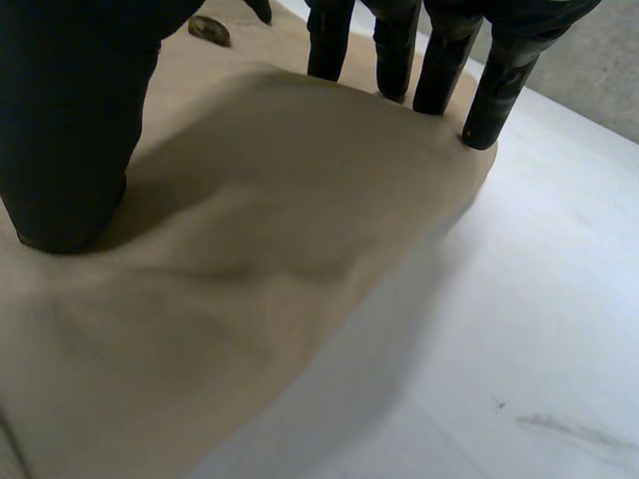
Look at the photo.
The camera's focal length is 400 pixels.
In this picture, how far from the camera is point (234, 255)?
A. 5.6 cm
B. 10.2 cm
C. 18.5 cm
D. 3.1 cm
B
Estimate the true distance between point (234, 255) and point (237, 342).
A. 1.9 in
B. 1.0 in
B
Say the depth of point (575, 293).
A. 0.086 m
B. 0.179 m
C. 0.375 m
B
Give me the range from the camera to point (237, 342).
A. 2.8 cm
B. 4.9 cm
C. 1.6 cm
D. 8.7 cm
D
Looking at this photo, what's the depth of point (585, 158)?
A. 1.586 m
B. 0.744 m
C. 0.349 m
C
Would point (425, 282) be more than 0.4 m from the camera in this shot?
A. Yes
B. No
B
